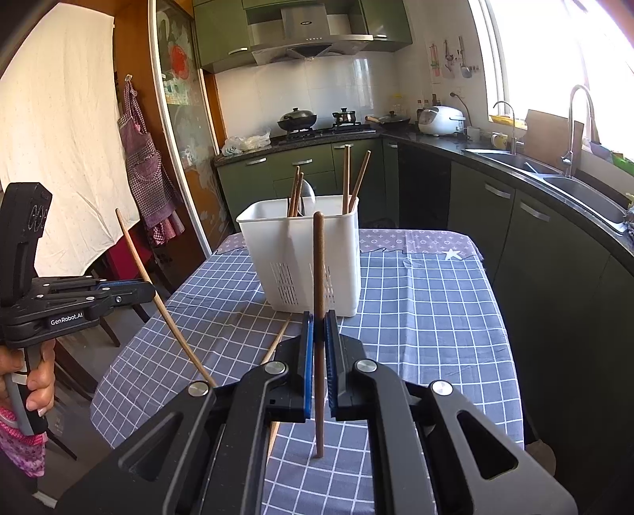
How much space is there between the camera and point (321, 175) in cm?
178.2

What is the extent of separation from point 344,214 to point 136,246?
1.46 meters

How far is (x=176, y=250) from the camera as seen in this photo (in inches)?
55.87

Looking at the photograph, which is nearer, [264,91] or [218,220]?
[218,220]

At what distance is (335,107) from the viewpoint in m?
1.94

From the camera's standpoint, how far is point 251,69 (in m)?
1.66

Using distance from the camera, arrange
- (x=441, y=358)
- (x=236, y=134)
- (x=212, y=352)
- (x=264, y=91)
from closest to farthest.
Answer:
1. (x=441, y=358)
2. (x=212, y=352)
3. (x=264, y=91)
4. (x=236, y=134)

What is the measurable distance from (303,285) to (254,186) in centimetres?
163.3

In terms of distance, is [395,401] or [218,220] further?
[218,220]

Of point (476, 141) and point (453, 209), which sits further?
point (476, 141)

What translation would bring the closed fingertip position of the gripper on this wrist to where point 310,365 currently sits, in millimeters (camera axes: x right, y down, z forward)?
(-3, 1, -46)

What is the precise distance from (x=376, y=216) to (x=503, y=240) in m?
1.40

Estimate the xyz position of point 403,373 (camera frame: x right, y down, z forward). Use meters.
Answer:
(0.102, 0.128, 0.246)

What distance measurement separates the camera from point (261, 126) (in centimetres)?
197.0

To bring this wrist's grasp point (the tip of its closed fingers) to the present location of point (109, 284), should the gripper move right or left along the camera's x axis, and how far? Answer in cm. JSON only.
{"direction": "left", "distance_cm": 17.2}

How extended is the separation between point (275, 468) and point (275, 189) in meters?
1.82

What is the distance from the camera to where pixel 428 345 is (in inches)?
10.72

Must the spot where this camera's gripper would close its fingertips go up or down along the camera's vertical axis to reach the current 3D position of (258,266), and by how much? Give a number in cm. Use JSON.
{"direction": "up", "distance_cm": 3.0}

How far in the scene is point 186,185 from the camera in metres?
1.16

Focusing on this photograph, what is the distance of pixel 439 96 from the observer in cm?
142.9

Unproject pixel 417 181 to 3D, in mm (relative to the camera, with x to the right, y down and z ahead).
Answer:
(610, -474, 1304)

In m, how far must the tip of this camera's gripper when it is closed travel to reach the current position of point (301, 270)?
0.18

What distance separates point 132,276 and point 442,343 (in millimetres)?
1500

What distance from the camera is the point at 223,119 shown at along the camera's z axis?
1.88 meters

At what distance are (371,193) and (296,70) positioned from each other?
1.35 meters

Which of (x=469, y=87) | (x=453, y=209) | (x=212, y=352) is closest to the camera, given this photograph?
(x=212, y=352)

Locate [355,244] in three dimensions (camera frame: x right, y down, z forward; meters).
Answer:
(0.046, -0.020, 0.276)
